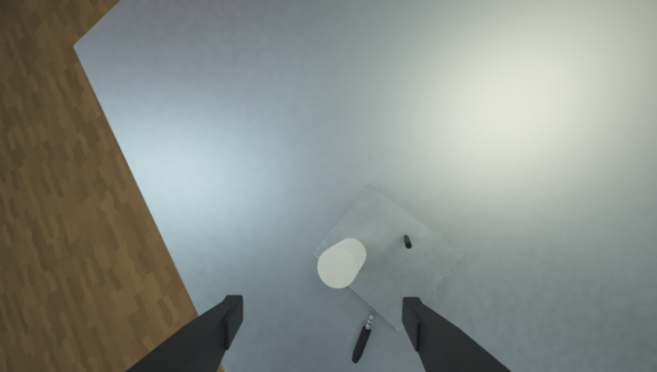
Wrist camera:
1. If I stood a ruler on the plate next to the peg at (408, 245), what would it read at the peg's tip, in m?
0.05
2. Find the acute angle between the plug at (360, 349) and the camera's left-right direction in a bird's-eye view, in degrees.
68
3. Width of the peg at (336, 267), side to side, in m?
0.03
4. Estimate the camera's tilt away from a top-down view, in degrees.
15
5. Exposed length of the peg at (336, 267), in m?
0.06
